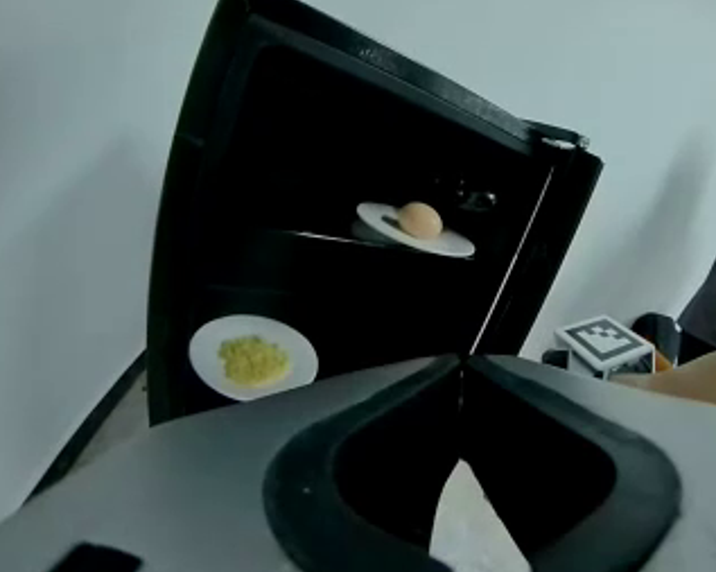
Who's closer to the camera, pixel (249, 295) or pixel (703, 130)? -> pixel (249, 295)
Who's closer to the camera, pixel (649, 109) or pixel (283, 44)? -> pixel (283, 44)
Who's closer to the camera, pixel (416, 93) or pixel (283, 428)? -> pixel (283, 428)
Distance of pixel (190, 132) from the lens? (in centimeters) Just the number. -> 21
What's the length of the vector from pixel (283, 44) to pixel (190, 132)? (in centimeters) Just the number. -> 8
